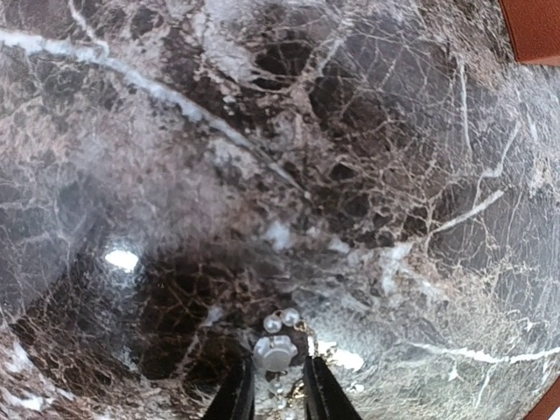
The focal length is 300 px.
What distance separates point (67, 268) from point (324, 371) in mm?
83

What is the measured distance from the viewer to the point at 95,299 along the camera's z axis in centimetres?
8.0

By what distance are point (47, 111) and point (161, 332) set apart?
0.076 m

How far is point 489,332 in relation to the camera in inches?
4.74

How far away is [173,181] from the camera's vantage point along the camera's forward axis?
0.079m

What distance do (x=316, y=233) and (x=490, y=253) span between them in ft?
0.284

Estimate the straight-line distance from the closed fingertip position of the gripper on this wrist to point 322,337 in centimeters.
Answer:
1.9

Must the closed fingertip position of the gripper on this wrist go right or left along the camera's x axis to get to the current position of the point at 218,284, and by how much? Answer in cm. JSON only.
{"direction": "left", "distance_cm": 1.9}

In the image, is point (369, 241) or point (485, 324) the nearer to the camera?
point (369, 241)

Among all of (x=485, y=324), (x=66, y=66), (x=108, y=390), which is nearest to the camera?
(x=66, y=66)

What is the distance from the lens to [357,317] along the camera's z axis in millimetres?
98

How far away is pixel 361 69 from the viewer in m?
0.083

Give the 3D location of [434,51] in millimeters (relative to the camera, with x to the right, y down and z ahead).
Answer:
(58, -57, 86)

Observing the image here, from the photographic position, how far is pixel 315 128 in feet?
0.273

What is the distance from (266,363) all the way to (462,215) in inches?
3.54

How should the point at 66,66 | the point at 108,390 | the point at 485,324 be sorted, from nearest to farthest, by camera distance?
1. the point at 66,66
2. the point at 108,390
3. the point at 485,324

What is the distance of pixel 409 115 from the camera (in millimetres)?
88

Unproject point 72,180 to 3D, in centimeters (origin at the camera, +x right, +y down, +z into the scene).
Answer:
(-5.7, -0.9, 7.2)

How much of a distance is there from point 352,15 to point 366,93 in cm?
2.6

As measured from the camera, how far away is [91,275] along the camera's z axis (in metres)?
0.078

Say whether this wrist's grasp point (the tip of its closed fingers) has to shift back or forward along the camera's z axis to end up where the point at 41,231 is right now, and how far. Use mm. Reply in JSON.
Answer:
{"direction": "back", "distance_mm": 20}

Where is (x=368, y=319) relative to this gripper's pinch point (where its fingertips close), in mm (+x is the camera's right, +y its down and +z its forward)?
(32, -15, 7)

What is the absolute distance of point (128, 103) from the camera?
72 mm

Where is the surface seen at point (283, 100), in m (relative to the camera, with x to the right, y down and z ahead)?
(0.003, -0.031, 0.080)

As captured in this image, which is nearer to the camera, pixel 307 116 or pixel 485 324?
pixel 307 116

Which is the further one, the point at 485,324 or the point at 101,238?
the point at 485,324

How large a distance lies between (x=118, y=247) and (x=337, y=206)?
0.216 feet
